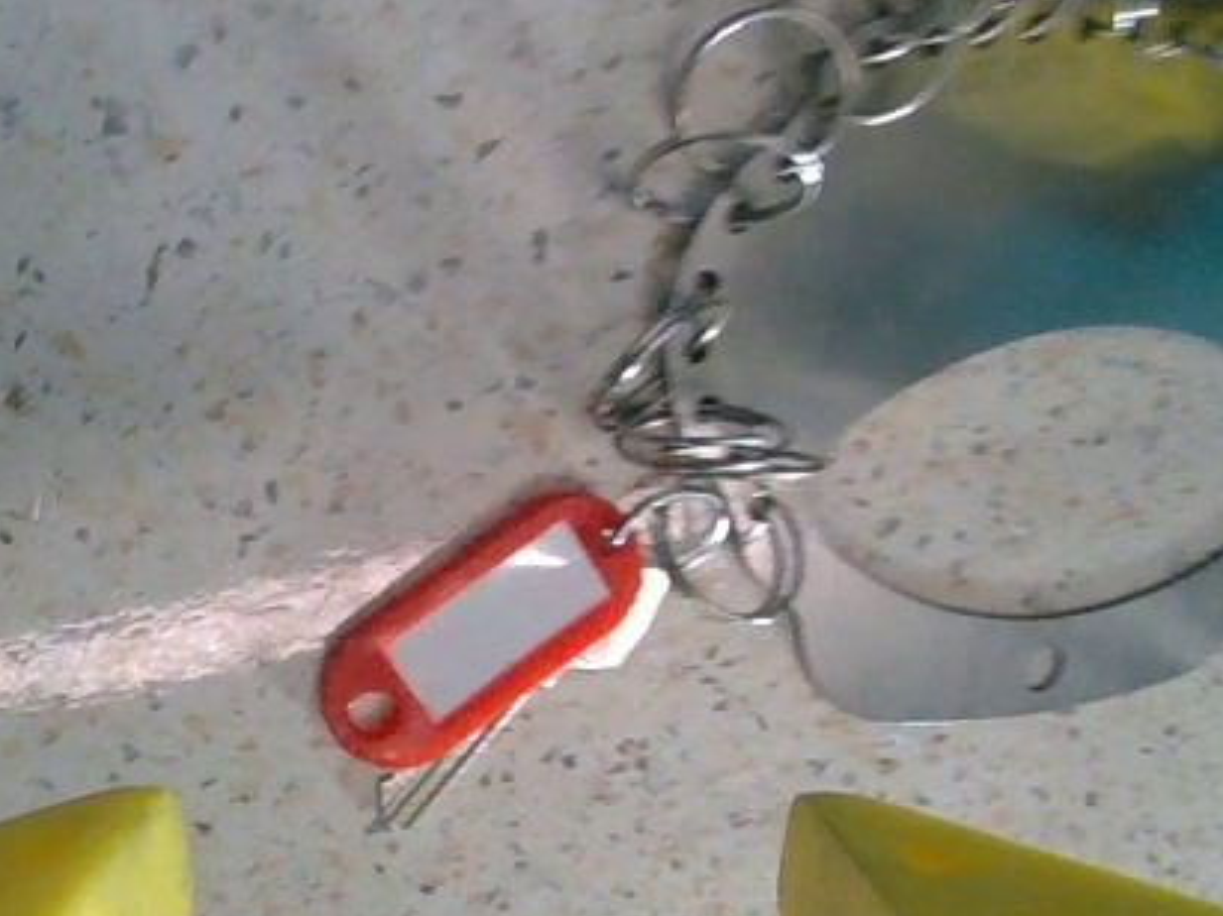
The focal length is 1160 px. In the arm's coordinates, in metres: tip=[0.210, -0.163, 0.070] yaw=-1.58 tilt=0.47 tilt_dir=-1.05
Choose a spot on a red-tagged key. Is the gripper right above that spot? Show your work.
Red-tagged key: pixel (483, 629)
Spot straight below the gripper: (291, 588)
Gap right in the picture ≈ 0.025 m
Gap up in the picture ≈ -0.009 m
Picture right, in the arm's axes = (cos(yaw), sin(yaw)) = (cos(-1.58), sin(-1.58)) = (-0.009, -1.000)
Picture up, in the arm's axes = (-sin(yaw), cos(yaw)) = (1.000, -0.009)
Move = gap right × picture right + gap up × picture up = 0.025 × (-0.009, -1.000) + (-0.009) × (1.000, -0.009) = (-0.009, -0.025) m
Target = tip + move = (0.210, -0.163) + (-0.009, -0.025) = (0.201, -0.188) m
Distance to move = √((-0.009)² + (-0.025)²) = 0.027 m
Lined up (within 0.02 m)? 0.027 ≥ 0.02, so no
